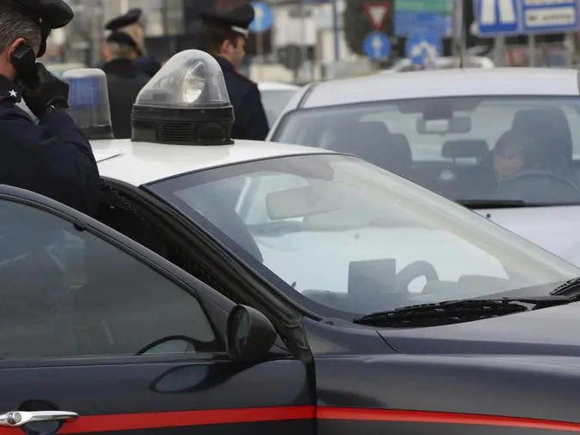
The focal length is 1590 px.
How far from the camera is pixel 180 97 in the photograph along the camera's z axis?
4.51 m

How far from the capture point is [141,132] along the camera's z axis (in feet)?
14.9

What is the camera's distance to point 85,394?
3346 mm

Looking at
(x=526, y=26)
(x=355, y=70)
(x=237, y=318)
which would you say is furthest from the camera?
(x=355, y=70)

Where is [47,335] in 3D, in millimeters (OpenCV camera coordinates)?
(-535, 260, 3477)

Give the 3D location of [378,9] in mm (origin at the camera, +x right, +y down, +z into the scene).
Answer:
(1882, -4423, 33946)

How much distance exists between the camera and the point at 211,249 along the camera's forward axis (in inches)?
142

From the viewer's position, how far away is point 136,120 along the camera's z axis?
4576 millimetres

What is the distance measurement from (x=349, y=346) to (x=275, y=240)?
2.24ft

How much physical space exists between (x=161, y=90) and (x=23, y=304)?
1.21m

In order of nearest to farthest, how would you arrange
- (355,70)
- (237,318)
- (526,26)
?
(237,318), (526,26), (355,70)

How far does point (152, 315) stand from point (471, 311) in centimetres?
78

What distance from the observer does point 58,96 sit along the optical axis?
13.2ft

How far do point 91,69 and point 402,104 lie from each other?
2511 millimetres

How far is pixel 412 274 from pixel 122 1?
71.8 m

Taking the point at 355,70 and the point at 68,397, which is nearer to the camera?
the point at 68,397

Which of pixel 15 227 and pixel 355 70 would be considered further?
pixel 355 70

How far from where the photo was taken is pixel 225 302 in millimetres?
3422

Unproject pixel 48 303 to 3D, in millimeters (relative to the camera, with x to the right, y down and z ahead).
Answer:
(-538, 192, 3520)

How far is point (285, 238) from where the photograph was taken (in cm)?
420

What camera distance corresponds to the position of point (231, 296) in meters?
3.55

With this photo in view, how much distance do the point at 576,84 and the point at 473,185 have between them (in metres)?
0.92
